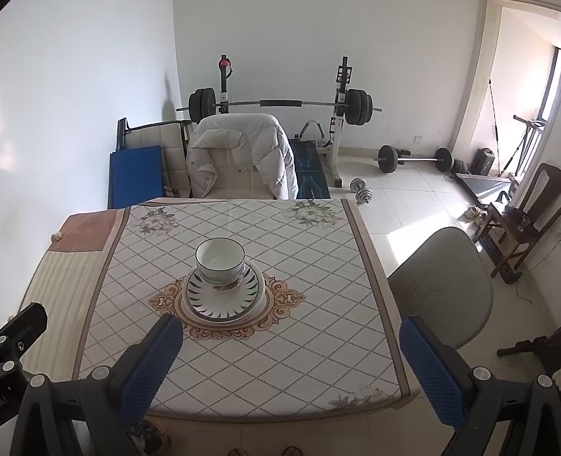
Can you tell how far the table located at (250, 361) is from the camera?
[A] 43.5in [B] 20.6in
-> B
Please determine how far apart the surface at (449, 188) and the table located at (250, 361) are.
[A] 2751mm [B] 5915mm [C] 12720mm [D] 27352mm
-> A
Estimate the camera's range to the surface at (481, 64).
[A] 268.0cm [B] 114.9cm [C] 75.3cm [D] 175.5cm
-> D
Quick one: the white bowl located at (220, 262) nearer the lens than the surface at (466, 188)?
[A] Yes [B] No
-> A
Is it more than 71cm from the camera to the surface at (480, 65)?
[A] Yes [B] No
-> A
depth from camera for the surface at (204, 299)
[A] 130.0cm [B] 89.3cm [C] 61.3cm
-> C
